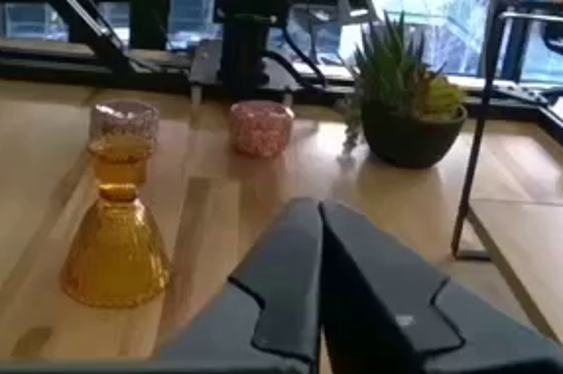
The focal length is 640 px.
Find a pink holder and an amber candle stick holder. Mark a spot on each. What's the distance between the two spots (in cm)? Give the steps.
Pink holder: at (260, 121), depth ~ 60.1 cm
Amber candle stick holder: at (117, 272), depth ~ 38.4 cm
Difference across the image ~ 12.4 cm
Depth difference = 60.1 - 38.4 = 21.7 cm
Straight-line distance = sqrt(difference across the image**2 + depth difference**2) = sqrt(12.4**2 + 21.7**2) = 25.0 cm
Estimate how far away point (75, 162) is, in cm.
56.5
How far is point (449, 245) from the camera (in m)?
0.491
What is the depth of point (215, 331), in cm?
6.2
